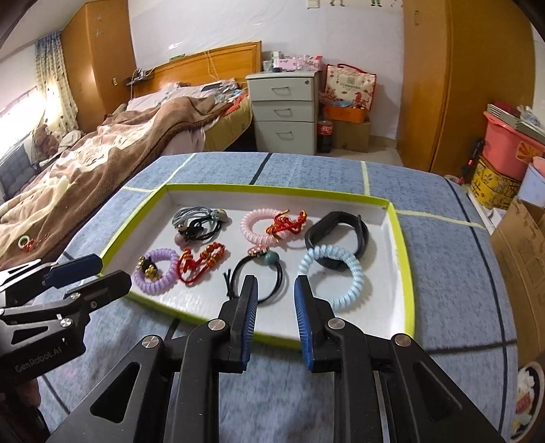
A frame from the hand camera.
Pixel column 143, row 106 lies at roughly 1444 mm from the camera.
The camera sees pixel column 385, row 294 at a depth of 162 mm.
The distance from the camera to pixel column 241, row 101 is 1207 mm.
